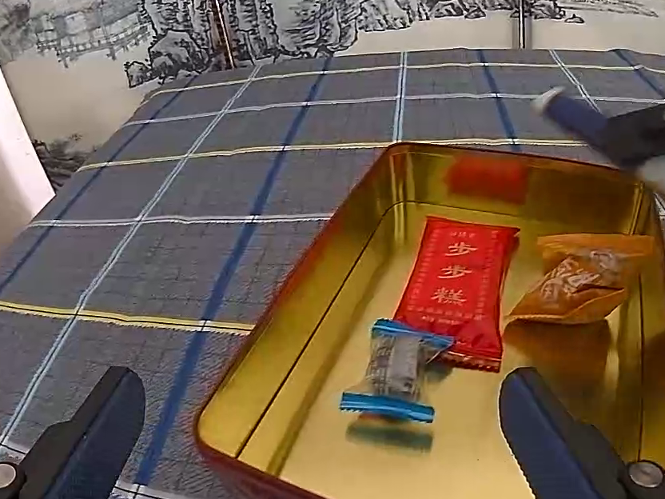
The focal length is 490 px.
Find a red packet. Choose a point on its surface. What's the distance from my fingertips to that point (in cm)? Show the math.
Where the fingertips would meet: pixel (321, 366), depth ≈ 13.1 cm
Red packet: pixel (458, 291), depth ≈ 25.4 cm
Forward = object depth - fingertip depth = 25.4 - 13.1 = 12.3 cm
Right of the fingertips ≈ 7.3 cm
Down from the fingertips ≈ -0.7 cm
Distance = √(forward² + right² + down²) = √(12.3² + 7.3² + (-0.7)²) = 14.3 cm
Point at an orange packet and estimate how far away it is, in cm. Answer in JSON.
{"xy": [578, 287], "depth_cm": 21.5}
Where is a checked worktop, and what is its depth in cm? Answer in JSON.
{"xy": [181, 207], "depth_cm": 39.8}
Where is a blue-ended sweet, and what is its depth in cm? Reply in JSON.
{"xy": [398, 367], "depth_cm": 20.9}
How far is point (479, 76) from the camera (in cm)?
53.4
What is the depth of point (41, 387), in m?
0.257
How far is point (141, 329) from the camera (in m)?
0.287
